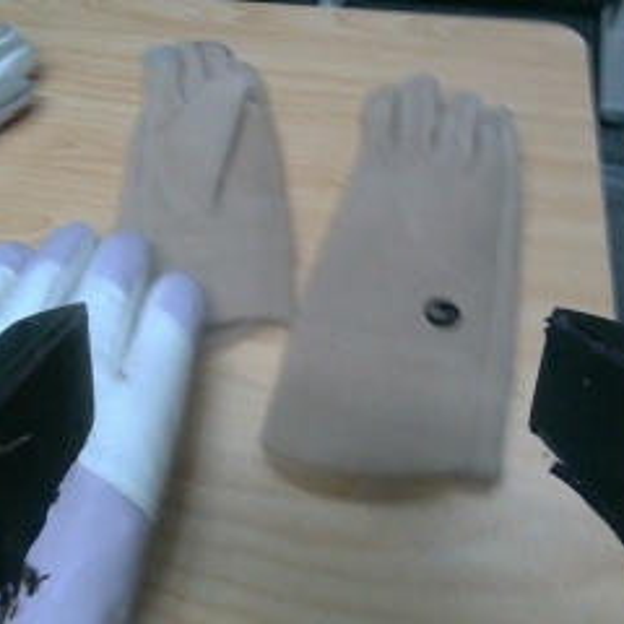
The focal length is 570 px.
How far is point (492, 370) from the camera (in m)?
0.218
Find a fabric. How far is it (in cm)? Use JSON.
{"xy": [393, 383], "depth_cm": 21.8}
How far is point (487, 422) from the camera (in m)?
0.206
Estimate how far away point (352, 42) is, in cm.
38.7
